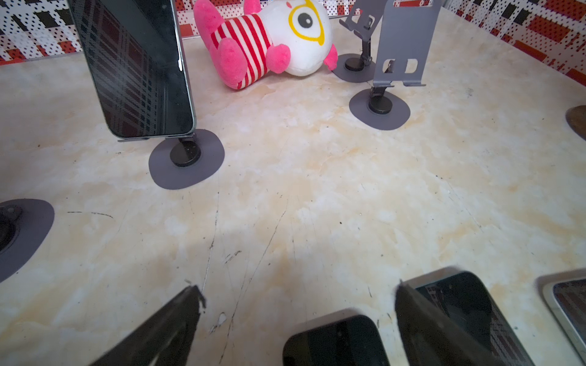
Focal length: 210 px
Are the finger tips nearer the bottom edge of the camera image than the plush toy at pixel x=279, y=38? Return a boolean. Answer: True.
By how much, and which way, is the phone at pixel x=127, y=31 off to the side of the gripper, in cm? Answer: My estimate is 12.8 centimetres to the left.
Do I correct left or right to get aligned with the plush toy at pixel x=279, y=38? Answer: The plush toy at pixel x=279, y=38? left.
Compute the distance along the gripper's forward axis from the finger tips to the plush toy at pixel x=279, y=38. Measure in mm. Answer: Roughly 273 millimetres ahead of the tips.
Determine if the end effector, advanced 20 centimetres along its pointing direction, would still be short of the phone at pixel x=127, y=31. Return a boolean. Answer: False
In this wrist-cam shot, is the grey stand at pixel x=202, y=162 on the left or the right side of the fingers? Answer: From what I can see, left.
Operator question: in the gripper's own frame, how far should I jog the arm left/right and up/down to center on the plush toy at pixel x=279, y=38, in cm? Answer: Move 2.0 centimetres to the left and 12.4 centimetres up.
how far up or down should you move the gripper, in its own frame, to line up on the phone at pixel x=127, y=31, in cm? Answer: The up/down offset of the phone at pixel x=127, y=31 from the tool axis, in the gripper's own frame, is 11.3 centimetres up.
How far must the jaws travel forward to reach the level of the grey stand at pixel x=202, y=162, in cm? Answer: Close to 16.5 centimetres.
